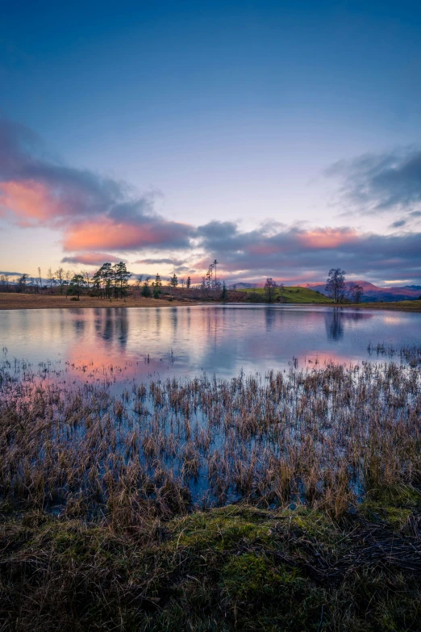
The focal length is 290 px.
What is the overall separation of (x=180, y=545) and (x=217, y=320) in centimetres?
5014

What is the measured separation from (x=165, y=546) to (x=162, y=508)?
1.32m

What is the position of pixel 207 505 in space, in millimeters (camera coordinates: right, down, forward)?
(-54, 3637, 5535)

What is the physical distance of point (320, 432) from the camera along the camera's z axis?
8953mm

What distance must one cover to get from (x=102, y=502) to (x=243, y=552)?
3195mm

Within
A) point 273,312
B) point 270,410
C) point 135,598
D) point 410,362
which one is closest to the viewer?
point 135,598

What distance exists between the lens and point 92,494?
5.76m

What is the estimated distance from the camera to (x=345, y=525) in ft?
15.1

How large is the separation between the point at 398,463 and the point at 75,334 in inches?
1299

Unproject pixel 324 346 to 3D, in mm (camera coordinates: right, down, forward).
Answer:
(10818, 2905, 27344)

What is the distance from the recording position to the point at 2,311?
64.2 meters

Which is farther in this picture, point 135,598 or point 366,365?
point 366,365

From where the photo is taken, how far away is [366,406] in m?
11.3

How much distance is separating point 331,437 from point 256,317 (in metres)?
52.4

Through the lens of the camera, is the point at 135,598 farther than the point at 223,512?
No

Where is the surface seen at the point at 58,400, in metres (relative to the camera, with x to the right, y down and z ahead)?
(-6.06, 3.38, 11.50)

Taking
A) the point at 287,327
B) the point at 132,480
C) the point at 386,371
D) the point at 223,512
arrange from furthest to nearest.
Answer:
1. the point at 287,327
2. the point at 386,371
3. the point at 132,480
4. the point at 223,512

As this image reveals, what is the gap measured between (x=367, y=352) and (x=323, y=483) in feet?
70.0

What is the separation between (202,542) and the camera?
3.92 metres

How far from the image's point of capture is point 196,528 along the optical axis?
4.32 metres

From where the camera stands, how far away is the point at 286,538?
3.93 metres

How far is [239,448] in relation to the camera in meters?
8.05

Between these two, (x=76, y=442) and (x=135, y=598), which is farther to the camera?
(x=76, y=442)
